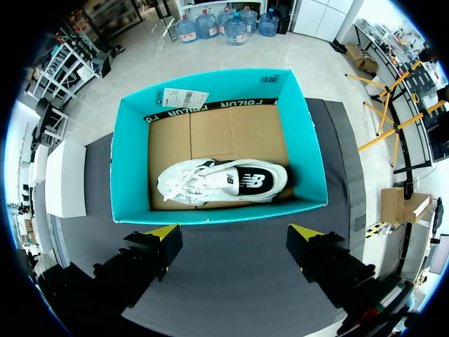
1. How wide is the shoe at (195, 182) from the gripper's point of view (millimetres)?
about 77mm
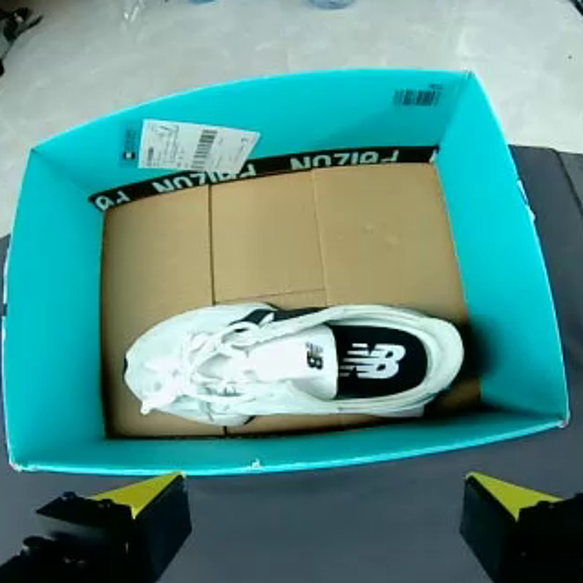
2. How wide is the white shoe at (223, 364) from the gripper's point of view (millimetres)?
about 77mm
